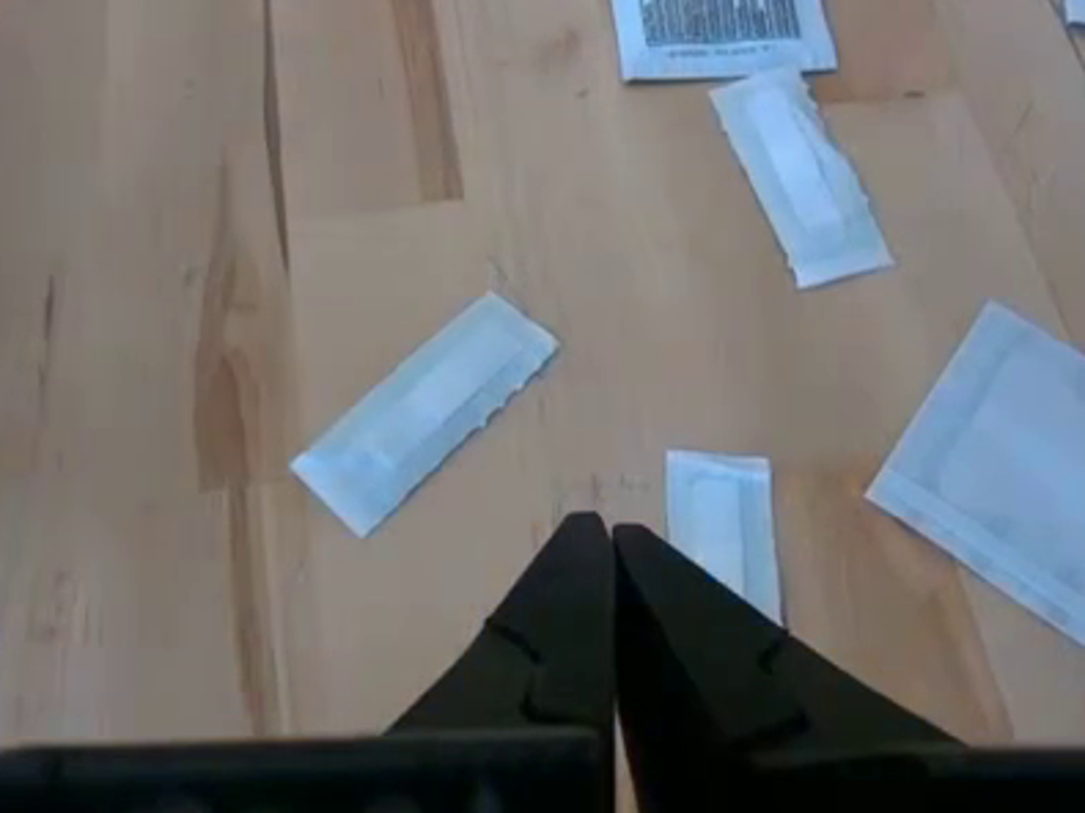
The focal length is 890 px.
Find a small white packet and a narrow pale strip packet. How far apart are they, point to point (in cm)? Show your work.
Small white packet: at (385, 446), depth ≈ 19.1 cm
Narrow pale strip packet: at (715, 487), depth ≈ 18.8 cm
Gap in the image plane ≈ 7.1 cm
Depth gap = 19.1 - 18.8 = 0.3 cm
Total distance = √(gap in the image plane² + depth gap²) = √(7.1² + 0.3²) = 7.1 cm
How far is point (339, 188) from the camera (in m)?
0.216
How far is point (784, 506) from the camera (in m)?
0.186
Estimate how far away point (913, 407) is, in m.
0.194
